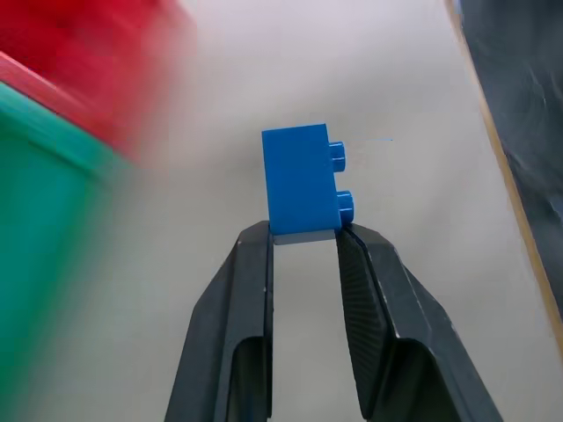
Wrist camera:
Measured end to end, the small blue block at (302, 181) is approximately 3 centimetres.
The small blue block at (302, 181) is roughly 2 centimetres across.
